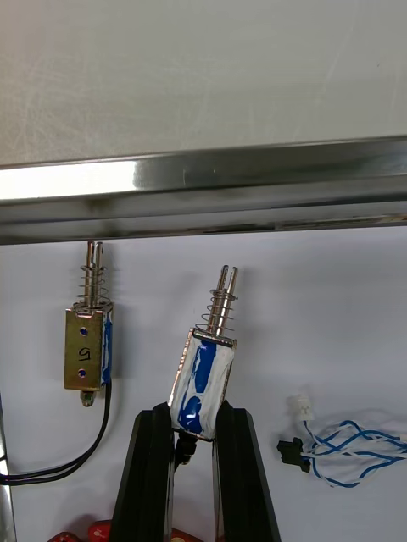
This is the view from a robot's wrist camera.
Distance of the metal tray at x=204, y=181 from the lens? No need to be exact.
10 cm
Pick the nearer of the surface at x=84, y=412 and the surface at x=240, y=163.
The surface at x=240, y=163
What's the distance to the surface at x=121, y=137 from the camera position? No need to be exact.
13 cm
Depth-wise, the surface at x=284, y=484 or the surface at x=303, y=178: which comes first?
The surface at x=303, y=178
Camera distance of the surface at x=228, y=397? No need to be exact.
13 cm
